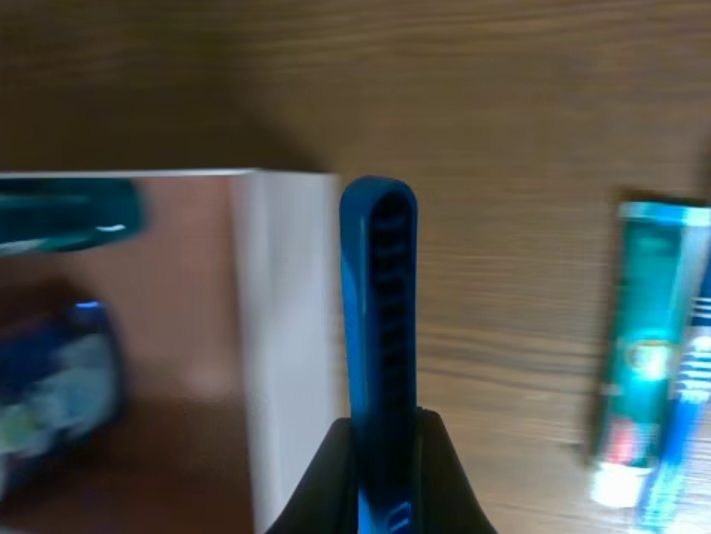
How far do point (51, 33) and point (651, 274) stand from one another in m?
0.36

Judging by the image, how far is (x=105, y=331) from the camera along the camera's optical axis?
309 mm

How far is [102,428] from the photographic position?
321 mm

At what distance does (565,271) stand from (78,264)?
294mm

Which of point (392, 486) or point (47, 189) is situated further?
point (47, 189)

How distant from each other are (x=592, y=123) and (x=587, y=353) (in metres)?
0.11

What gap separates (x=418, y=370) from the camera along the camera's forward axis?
265 millimetres

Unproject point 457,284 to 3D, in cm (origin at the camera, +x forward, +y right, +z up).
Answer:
(25.2, 5.3, -0.9)

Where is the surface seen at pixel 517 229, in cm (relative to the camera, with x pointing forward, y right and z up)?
(23.9, 8.1, 1.9)

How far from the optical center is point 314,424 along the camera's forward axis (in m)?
0.26

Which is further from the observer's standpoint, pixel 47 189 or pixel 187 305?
pixel 187 305

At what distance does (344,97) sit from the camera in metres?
0.25

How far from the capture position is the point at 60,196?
24.0 centimetres

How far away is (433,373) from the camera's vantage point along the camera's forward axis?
263 mm

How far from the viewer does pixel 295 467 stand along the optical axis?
0.752 feet

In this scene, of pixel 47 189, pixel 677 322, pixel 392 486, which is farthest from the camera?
pixel 47 189

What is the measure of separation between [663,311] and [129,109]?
12.00 inches

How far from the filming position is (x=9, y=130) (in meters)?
0.32

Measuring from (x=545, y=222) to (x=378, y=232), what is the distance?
0.592 ft

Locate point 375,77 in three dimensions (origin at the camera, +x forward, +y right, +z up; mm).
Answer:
(247, 10, 97)

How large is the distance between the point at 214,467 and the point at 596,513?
226 mm

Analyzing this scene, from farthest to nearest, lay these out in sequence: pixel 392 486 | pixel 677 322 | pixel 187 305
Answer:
pixel 187 305 > pixel 677 322 > pixel 392 486

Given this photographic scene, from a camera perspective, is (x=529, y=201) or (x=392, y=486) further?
(x=529, y=201)
